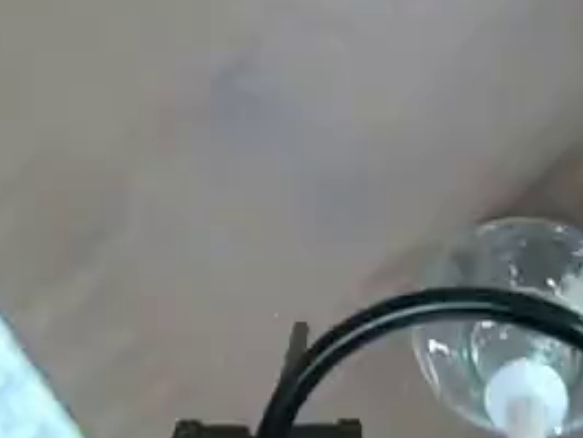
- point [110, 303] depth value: 377 millimeters
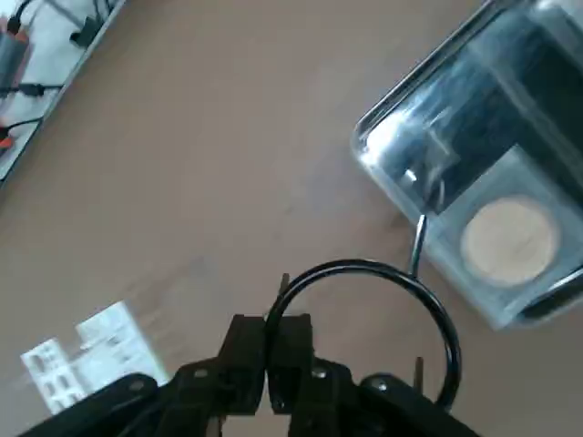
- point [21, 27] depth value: 466 millimeters
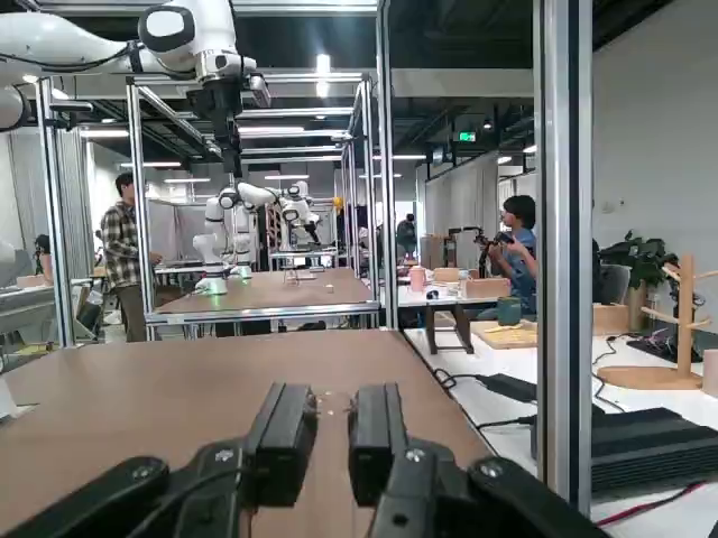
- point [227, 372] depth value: 1178 millimeters
